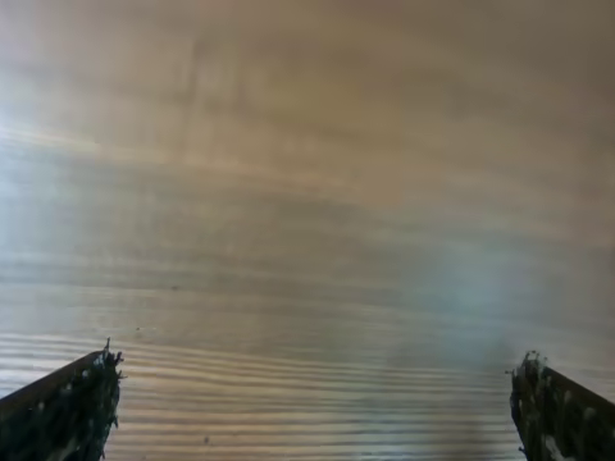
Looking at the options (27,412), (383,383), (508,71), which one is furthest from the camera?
(508,71)

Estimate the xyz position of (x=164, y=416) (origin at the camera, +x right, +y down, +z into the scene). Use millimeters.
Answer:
(-98, 128, 287)

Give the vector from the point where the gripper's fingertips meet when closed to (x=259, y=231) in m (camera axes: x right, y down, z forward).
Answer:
(-0.036, -0.033, 0.206)

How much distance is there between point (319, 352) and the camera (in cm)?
31.4

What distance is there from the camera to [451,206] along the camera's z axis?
1.114 feet

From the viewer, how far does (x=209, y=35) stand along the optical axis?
290 millimetres

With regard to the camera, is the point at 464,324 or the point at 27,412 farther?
the point at 464,324

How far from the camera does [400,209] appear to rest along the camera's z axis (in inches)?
12.91

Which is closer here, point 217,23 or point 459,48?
point 217,23

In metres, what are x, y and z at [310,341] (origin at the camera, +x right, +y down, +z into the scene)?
(0.003, 0.083, 0.312)

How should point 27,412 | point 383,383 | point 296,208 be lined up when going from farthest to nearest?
1. point 383,383
2. point 296,208
3. point 27,412

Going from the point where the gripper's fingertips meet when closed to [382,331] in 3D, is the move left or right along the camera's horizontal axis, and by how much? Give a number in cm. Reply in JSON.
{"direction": "right", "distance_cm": 5.7}

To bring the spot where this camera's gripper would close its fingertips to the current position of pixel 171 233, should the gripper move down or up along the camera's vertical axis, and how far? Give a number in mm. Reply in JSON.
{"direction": "up", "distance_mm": 32}

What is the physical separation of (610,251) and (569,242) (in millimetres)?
51

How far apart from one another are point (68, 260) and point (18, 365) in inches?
2.82

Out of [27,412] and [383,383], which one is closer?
[27,412]

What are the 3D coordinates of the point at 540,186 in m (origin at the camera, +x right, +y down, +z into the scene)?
(0.207, -0.039, 0.362)

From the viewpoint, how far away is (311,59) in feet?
1.011

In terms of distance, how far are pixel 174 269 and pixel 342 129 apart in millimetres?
158

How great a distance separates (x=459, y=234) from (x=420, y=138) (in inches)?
3.37

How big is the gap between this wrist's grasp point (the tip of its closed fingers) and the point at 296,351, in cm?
22.2

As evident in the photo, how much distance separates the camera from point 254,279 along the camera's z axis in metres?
0.300

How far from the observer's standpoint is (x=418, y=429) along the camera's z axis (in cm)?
33.7

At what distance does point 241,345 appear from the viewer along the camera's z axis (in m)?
0.299

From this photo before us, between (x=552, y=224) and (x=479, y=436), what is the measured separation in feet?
0.648

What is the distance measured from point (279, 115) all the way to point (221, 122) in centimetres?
4.2

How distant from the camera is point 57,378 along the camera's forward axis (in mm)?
78
